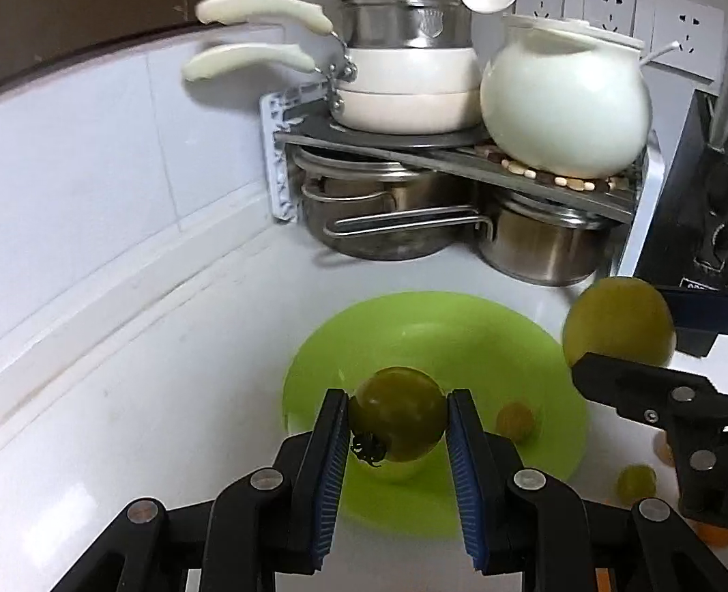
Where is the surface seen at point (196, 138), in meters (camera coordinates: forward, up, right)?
(0.399, 0.164, -0.180)

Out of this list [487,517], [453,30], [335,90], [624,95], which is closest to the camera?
[487,517]

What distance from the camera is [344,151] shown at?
39.3 cm

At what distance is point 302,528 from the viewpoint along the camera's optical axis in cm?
6.6

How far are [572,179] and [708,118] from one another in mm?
135

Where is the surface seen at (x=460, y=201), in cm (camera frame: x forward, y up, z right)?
(42.4, 9.8, 10.0)

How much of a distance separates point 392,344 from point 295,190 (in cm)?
25.4

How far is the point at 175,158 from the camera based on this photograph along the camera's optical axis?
1.267 feet

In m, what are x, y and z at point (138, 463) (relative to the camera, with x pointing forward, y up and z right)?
(0.260, -0.121, -0.167)

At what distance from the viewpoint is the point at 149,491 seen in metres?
0.243

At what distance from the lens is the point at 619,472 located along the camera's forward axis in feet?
0.778

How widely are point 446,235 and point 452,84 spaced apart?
16.7 cm

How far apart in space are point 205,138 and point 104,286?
0.606 feet

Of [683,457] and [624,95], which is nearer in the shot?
[683,457]

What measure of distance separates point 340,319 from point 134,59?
0.310m

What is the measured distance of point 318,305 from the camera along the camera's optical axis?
1.307 feet

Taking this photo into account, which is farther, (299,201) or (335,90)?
(299,201)

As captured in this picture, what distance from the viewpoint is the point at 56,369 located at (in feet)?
1.052

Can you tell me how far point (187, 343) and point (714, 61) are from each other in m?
0.630

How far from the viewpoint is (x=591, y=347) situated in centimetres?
14.4

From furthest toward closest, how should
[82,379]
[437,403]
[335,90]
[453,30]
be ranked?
[335,90]
[453,30]
[82,379]
[437,403]

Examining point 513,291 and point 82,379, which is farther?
point 513,291

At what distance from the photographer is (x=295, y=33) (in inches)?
16.96
